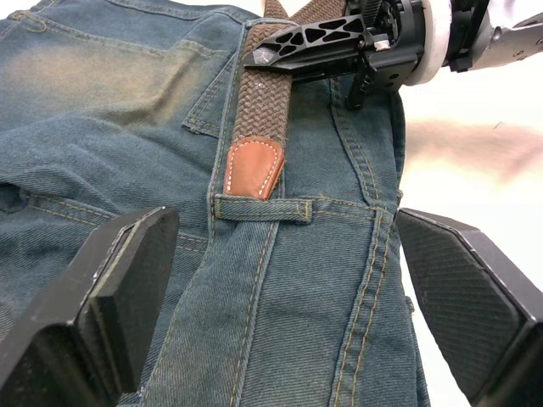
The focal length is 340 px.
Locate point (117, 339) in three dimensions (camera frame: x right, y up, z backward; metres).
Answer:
(-0.030, -0.026, -0.064)

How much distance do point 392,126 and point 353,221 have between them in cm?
8.9

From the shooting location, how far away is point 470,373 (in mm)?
70

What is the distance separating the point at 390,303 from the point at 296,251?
1.90 inches

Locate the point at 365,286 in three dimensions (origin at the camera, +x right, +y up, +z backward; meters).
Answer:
(0.043, -0.038, -0.152)

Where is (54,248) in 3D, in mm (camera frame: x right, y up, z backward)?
(-100, -21, -153)

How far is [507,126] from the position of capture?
24.6cm

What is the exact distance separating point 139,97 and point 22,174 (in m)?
0.09

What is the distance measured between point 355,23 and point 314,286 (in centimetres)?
14.3

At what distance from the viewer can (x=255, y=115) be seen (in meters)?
0.19

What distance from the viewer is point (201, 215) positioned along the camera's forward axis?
0.590ft

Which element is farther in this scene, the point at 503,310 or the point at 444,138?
the point at 444,138

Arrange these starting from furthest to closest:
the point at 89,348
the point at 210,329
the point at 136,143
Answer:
the point at 136,143 → the point at 210,329 → the point at 89,348

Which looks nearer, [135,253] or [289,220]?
[135,253]

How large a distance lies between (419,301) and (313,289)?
0.209 feet

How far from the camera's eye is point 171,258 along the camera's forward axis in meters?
0.10

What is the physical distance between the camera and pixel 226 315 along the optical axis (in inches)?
5.70

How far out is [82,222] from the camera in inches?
6.19

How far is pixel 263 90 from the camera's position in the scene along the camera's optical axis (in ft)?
0.63

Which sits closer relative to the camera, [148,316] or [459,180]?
[148,316]

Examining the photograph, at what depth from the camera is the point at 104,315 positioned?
0.06 m

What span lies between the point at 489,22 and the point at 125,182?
20.6 centimetres

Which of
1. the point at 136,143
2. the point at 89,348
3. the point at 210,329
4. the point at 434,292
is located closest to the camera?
the point at 89,348
